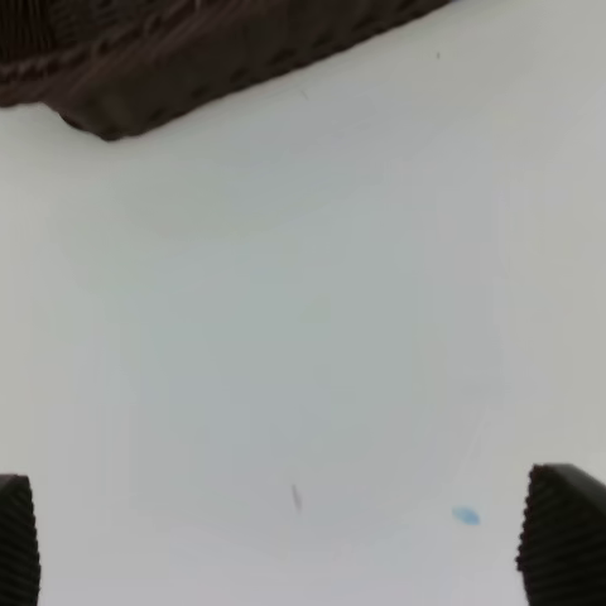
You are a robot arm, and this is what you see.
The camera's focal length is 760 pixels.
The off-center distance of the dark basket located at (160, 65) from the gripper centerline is 4.0 centimeters left.
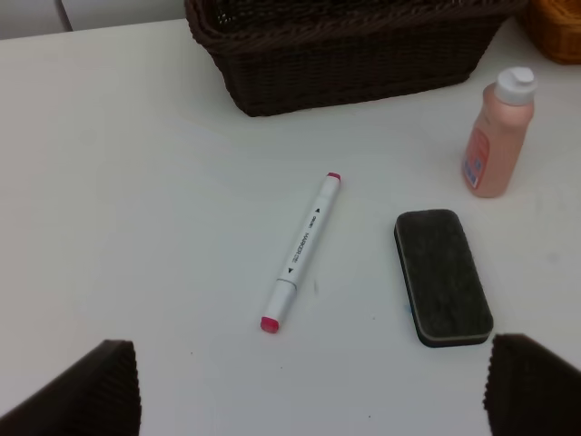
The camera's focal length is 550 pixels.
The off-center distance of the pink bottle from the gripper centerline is 15.4 centimeters right.
